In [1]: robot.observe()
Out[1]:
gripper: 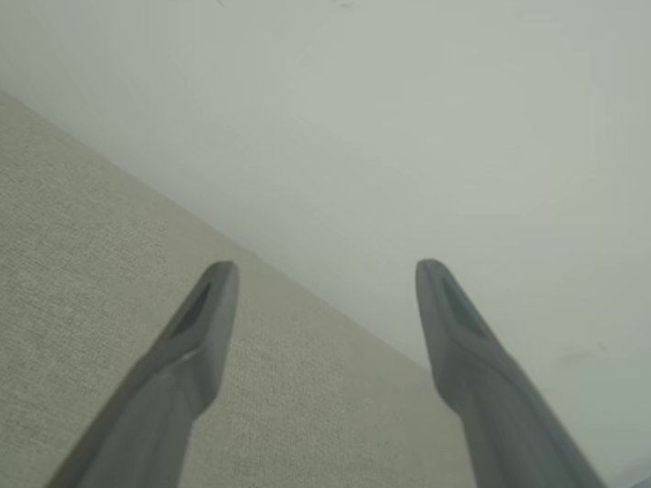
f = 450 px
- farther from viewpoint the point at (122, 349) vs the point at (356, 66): the point at (356, 66)
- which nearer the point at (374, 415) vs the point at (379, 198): the point at (374, 415)
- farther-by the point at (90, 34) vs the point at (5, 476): 332mm
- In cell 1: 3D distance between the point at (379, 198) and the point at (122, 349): 443mm
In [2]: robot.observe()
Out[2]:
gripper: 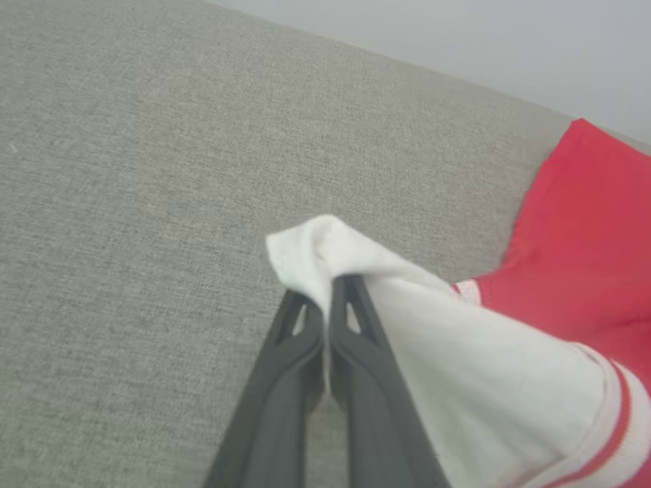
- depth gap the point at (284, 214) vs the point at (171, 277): 36mm
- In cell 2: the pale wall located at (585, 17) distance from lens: 520mm
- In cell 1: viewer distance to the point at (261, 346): 363mm
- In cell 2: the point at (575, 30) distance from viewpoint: 531mm
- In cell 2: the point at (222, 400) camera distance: 156mm
